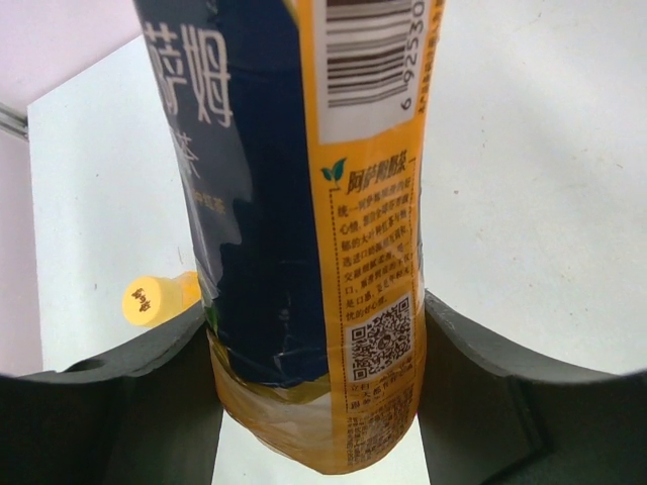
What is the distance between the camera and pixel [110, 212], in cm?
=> About 55.6 cm.
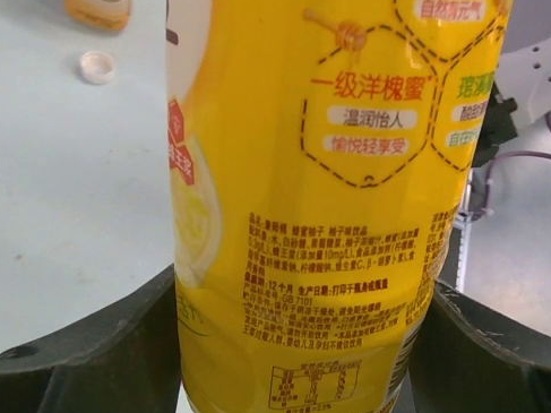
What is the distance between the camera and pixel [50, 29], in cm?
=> About 46.0 cm.
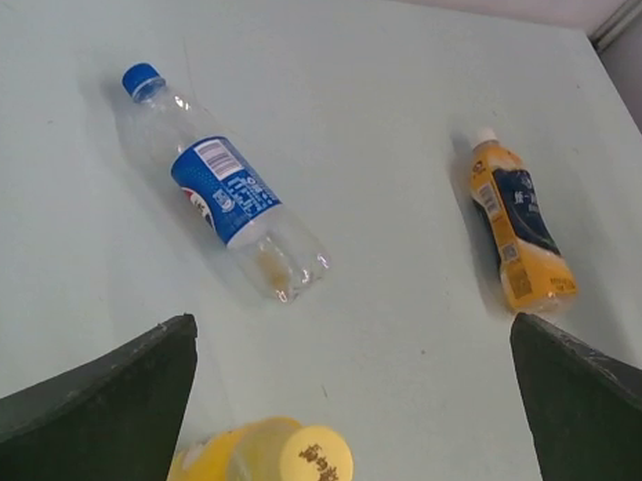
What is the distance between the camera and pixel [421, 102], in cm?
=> About 63.9 cm.
